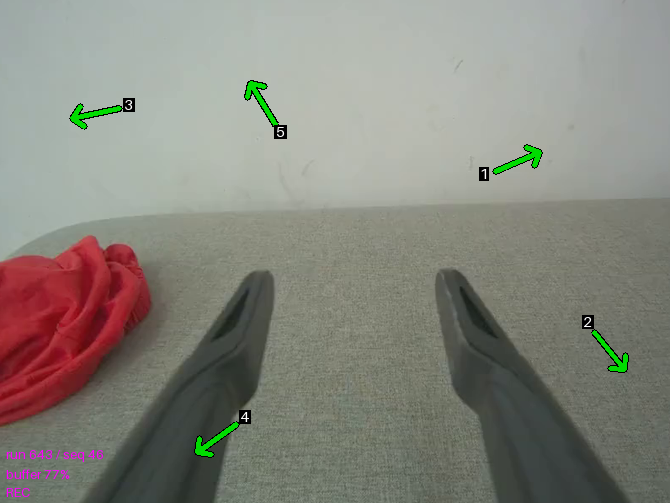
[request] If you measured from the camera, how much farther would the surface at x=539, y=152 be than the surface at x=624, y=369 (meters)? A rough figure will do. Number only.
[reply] 0.29
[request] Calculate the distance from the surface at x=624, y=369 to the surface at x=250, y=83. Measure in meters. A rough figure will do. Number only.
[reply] 0.49
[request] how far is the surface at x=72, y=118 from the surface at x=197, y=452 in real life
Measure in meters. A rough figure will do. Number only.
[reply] 0.64
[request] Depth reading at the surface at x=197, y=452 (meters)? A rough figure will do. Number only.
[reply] 0.07
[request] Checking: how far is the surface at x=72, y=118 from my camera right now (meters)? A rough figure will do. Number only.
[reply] 0.57
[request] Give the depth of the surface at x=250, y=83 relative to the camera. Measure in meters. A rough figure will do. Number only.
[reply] 0.52
